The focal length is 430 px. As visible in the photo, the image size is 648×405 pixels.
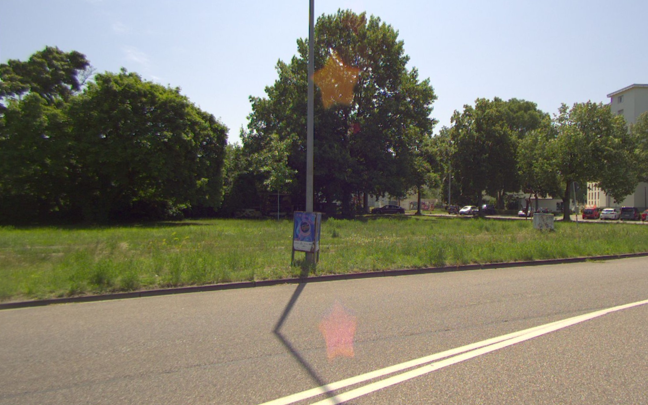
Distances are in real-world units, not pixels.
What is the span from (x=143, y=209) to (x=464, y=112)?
3479 centimetres

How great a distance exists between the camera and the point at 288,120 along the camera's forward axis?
41.3 m

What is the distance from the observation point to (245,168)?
43.1 meters

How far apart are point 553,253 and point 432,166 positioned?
125 ft

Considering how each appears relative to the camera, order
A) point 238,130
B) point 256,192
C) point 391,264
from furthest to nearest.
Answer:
point 256,192 → point 238,130 → point 391,264

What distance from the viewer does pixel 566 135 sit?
36.9 meters

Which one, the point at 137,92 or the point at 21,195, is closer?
the point at 137,92

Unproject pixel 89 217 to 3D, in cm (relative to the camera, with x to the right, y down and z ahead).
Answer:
(-1631, 99, 3118)

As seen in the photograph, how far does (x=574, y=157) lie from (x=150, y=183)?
36913 millimetres

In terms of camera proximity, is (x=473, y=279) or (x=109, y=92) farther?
(x=109, y=92)

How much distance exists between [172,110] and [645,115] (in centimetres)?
7052

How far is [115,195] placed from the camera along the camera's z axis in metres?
32.9

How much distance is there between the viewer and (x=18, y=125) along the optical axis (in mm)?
24047

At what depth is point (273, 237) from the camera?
1596cm

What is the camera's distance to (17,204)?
33640 millimetres

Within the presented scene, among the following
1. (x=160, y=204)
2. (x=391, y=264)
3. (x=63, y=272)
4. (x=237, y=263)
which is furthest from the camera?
(x=160, y=204)

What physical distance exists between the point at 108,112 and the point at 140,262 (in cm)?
1978

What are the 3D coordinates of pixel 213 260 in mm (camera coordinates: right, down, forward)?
(-2307, 1168, 9152)

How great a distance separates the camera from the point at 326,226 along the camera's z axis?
20537mm

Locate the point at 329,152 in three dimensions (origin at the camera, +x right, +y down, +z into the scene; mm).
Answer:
(508, -4153, 37163)

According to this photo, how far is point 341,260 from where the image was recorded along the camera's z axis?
10.0m

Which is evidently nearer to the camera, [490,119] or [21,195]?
[21,195]

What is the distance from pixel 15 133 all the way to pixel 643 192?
300 ft
